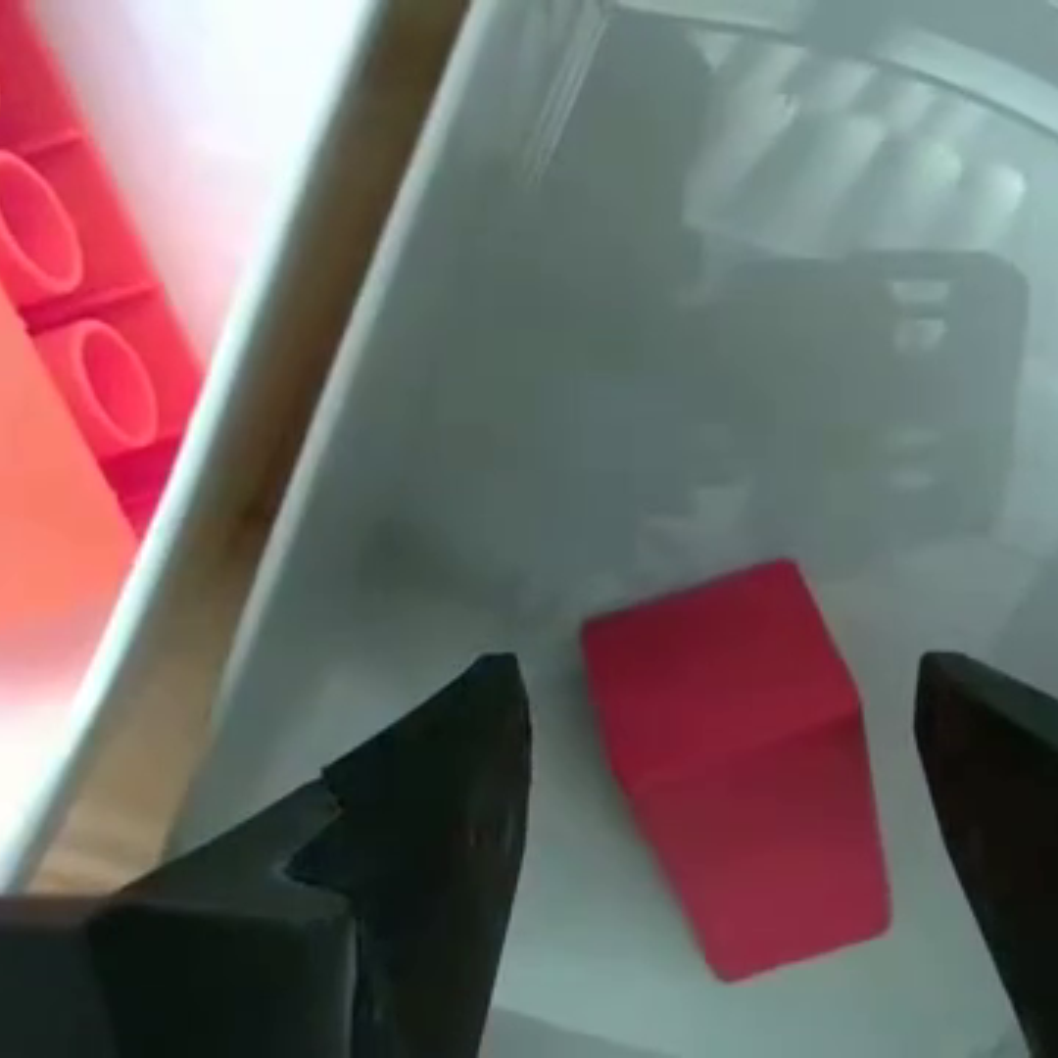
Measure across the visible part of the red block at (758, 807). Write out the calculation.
Physical size ≈ 5.4 cm
Opposite edges: (690, 591), (805, 955)
Apparent size = √((805 - 690)² + (955 - 591)²) = 382 px
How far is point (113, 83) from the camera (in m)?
0.105
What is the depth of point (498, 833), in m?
0.089
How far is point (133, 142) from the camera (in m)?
0.107
